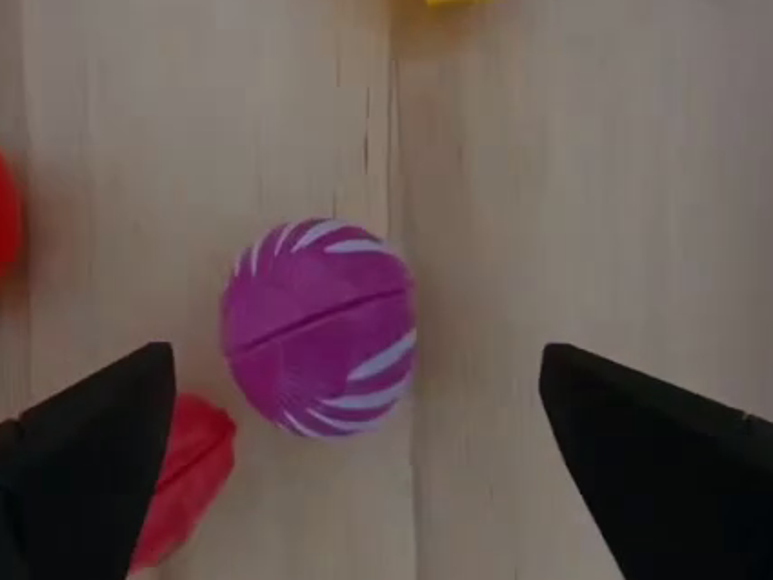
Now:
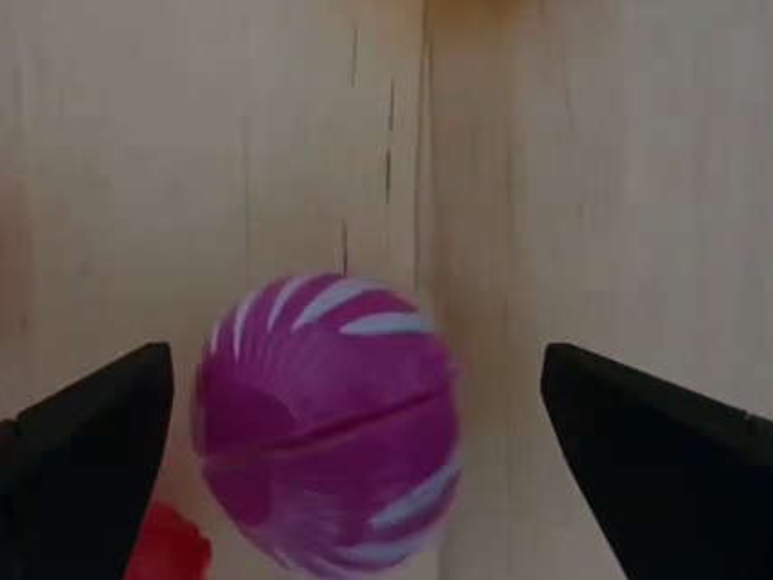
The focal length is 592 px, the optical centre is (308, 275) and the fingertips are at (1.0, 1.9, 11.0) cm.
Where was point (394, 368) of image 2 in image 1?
[361, 274]
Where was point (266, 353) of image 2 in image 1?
[273, 269]
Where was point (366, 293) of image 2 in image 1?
[344, 228]
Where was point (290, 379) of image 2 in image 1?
[288, 285]
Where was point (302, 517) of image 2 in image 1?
[297, 382]
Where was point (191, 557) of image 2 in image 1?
[221, 428]
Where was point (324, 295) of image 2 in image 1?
[314, 229]
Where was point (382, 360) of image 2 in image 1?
[353, 269]
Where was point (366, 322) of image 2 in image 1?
[342, 245]
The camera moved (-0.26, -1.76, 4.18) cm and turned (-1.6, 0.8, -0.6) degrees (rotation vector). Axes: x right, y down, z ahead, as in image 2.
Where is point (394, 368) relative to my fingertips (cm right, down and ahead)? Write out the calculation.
In image 1: (361, 274)
Lens distortion: small
Without the rotation = (361, 274) rotated by (1.6, -0.8, 0.6) degrees = (353, 258)
Parallax in y = 258 − 368 = -110 px
Pixels from centre = 258 − 275 = -17 px
Depth = (focal length × move down − pixels from centre × move ahead) / parallax = (592 × (-1.76) − (-17) × 4.18) / (-110) = (-1041.92 − (-71.06)) / (-110) = -970.86 / (-110) = 8.8 cm
Right of the camera = (x − centre x) × depth / focal length = (394 − 308) × 8.8 / 592 = 1.3 cm
Down from the camera = (y − centre y) × depth / focal length = (368 − 275) × 8.8 / 592 = 1.4 cm
Offset = (right, down, depth) − fingertips = (1.3, 1.4, 8.8) − (1.0, 1.9, 11.0) = (0.3, -0.5, -2.2) cm
Is that point where the fingertips would close? maybe
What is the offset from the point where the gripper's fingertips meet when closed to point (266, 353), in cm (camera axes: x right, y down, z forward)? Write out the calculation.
In image 1: (273, 269)
Lens distortion: small
Without the rotation = (273, 269) rotated by (1.6, -0.8, 0.6) degrees = (265, 252)
Parallax in y = 252 − 353 = -101 px
Pixels from centre = 252 − 275 = -23 px
Depth = (focal length × move down − pixels from centre × move ahead) / parallax = (592 × (-1.76) − (-23) × 4.18) / (-101) = (-1041.92 − (-96.14)) / (-101) = -945.78 / (-101) = 9.4 cm
Right of the camera = (x − centre x) × depth / focal length = (266 − 308) × 9.4 / 592 = -0.7 cm
Down from the camera = (y − centre y) × depth / focal length = (353 − 275) × 9.4 / 592 = 1.2 cm
Offset = (right, down, depth) − fingertips = (-0.7, 1.2, 9.4) − (1.0, 1.9, 11.0) = (-1.7, -0.7, -1.6) cm
Is that point where the fingertips would close? maybe
